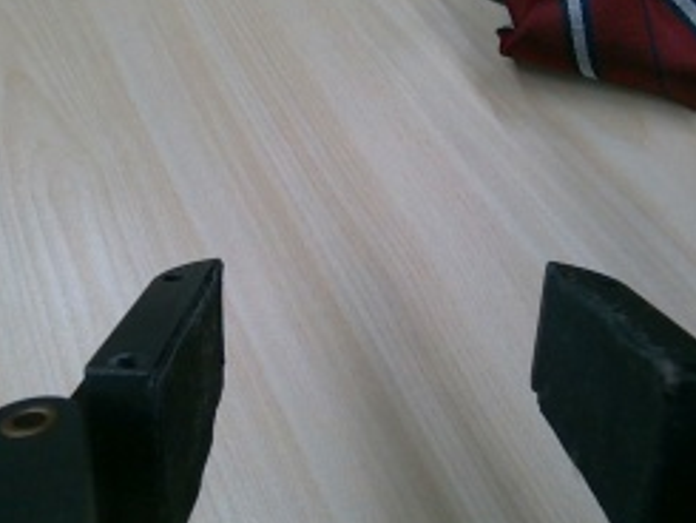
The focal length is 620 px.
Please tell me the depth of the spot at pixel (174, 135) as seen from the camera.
Approx. 20.6 cm.
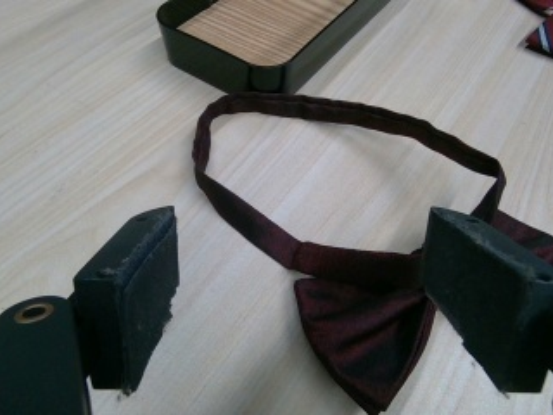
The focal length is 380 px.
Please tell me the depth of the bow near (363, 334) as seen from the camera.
Approx. 15.0 cm.
